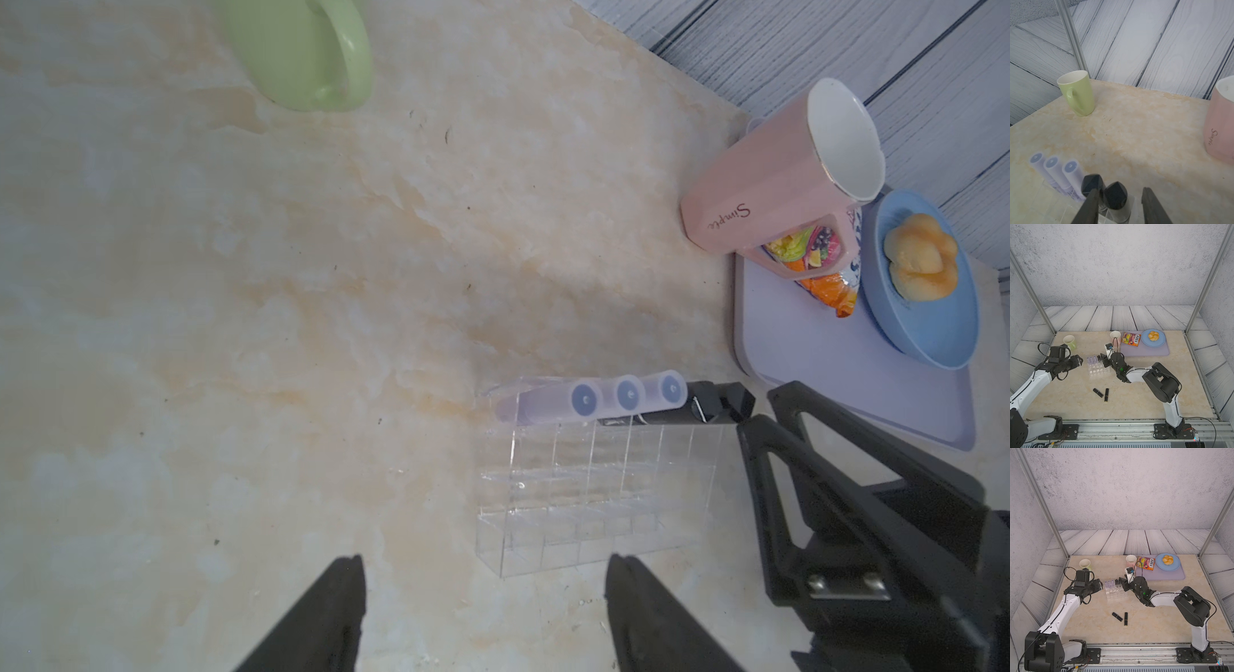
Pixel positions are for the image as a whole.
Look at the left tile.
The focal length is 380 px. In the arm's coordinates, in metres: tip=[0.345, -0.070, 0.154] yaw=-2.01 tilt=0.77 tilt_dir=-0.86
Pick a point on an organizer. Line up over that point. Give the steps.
Organizer: at (583, 508)
Spot straight below the gripper: (386, 496)
Error right in the picture ≈ 0.133 m
Error up in the picture ≈ -0.013 m
Picture right, in the arm's axes = (cos(yaw), sin(yaw)) = (cos(-2.01), sin(-2.01)) = (-0.425, -0.905)
Picture up, in the arm's axes = (-sin(yaw), cos(yaw)) = (0.905, -0.425)
Move = error right * picture right + error up * picture up = 0.133 * (-0.425, -0.905) + (-0.013) * (0.905, -0.425) = (-0.068, -0.115) m
Goal = tip + move = (0.345, -0.070) + (-0.068, -0.115) = (0.277, -0.185) m
Distance to move = sqrt((-0.068)^2 + (-0.115)^2) = 0.134 m
Lined up before the move (within 0.02 m)? 0.134 >= 0.02, so no
